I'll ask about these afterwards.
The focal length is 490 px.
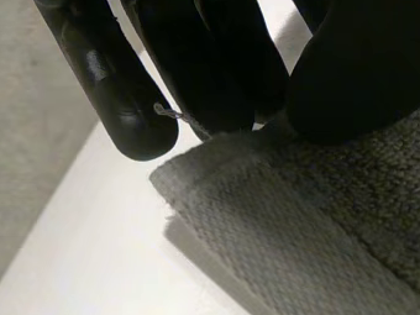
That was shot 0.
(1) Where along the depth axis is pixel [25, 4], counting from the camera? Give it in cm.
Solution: 59.0cm.
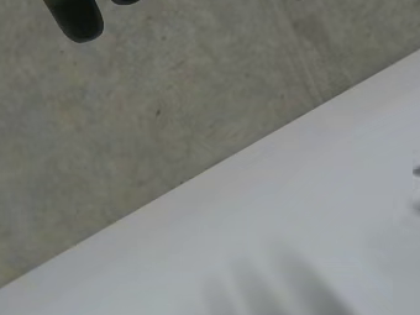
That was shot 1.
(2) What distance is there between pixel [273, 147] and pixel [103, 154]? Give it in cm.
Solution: 22.2cm.
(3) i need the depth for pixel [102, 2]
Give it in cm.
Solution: 61.8cm.
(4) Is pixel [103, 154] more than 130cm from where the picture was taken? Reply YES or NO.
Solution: NO.
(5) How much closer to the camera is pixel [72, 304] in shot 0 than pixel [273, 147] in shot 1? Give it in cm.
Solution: 20.1cm.
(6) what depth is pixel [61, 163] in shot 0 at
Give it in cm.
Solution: 63.5cm.
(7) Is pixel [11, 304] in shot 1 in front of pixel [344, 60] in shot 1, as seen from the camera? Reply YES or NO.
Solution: YES.
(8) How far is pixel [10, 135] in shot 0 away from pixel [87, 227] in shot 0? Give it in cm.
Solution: 20.7cm.
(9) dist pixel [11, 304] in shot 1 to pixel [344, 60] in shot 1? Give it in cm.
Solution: 52.1cm.
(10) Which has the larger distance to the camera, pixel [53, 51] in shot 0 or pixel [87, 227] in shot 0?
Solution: Pixel [53, 51] in shot 0.
